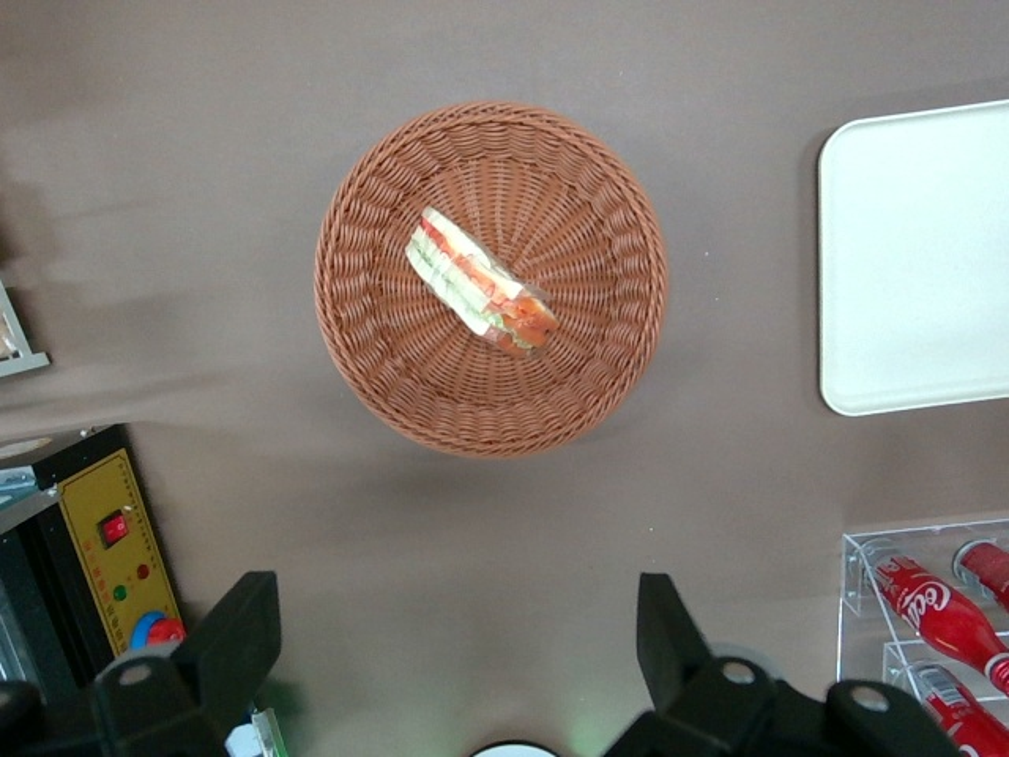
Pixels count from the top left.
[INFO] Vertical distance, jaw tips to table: 0.42m
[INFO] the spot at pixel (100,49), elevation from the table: 0.00m
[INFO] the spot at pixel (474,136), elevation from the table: 0.04m
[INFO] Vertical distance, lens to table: 0.57m
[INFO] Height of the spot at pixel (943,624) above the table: 0.12m
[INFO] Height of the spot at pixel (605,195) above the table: 0.03m
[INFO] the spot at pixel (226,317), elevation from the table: 0.00m
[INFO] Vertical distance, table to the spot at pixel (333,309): 0.05m
